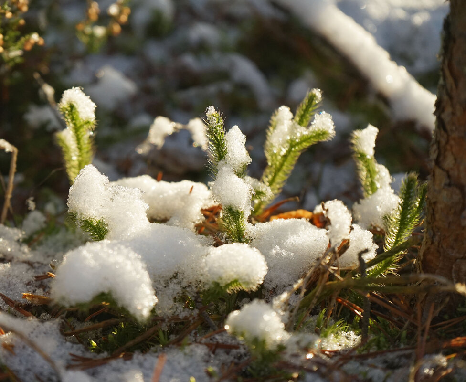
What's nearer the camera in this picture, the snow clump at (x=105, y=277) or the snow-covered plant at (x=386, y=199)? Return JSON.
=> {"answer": "snow clump"}
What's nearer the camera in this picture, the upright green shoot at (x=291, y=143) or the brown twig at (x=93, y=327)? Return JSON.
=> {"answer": "brown twig"}
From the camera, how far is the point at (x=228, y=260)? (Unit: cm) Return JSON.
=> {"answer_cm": 26.4}
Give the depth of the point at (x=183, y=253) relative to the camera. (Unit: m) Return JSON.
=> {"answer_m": 0.286}
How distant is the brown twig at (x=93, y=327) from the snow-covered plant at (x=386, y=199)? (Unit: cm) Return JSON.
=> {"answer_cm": 16.3}
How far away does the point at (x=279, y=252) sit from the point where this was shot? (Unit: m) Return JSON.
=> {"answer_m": 0.299}
